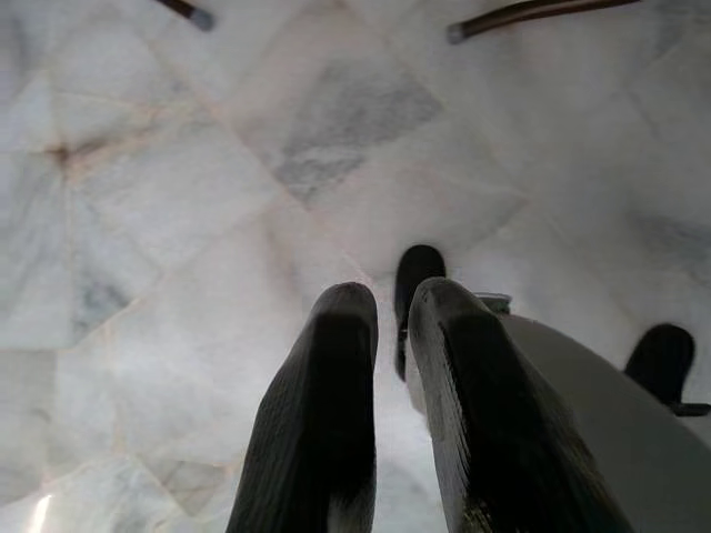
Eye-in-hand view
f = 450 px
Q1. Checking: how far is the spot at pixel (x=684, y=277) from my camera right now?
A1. 62.0 centimetres.

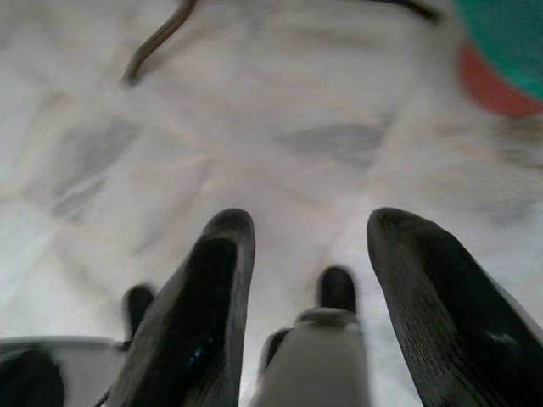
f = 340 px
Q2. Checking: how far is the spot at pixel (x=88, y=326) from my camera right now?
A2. 64.1 centimetres.

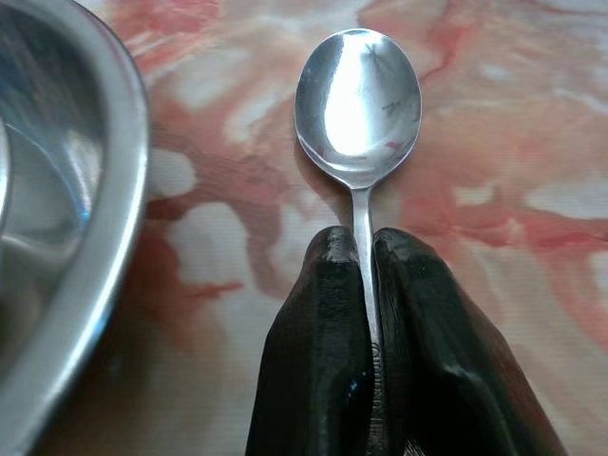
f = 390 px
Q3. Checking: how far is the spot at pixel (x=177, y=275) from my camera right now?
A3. 10.2 centimetres.

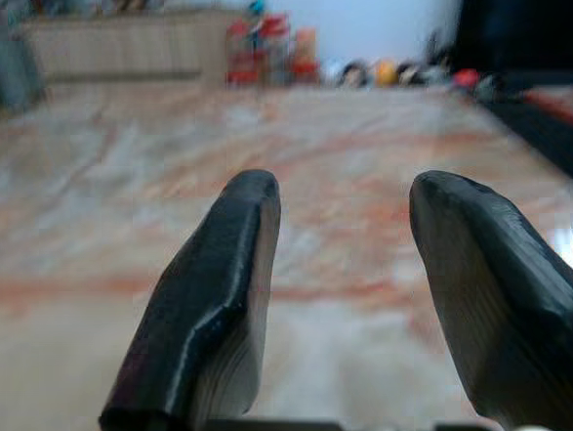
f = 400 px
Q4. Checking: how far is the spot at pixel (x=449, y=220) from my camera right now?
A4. 7.6 centimetres.

